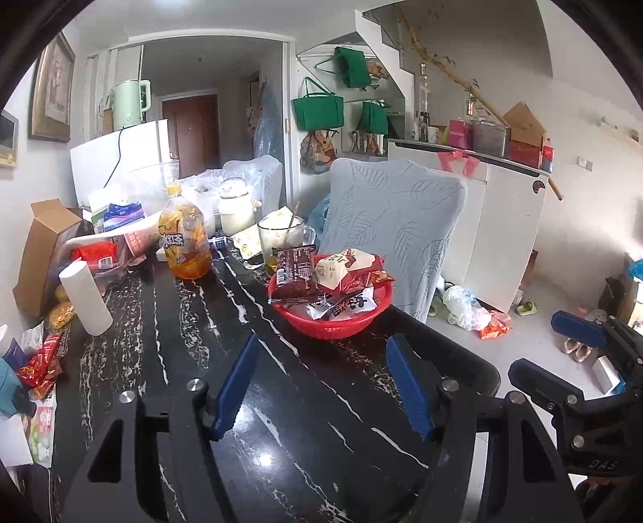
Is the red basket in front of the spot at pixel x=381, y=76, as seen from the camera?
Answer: Yes.
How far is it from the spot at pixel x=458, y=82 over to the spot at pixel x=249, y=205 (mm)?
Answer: 1878 mm.
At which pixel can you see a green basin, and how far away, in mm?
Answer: Not found.
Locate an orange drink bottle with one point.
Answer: x=185, y=241
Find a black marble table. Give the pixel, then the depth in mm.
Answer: x=169, y=342, 321 mm
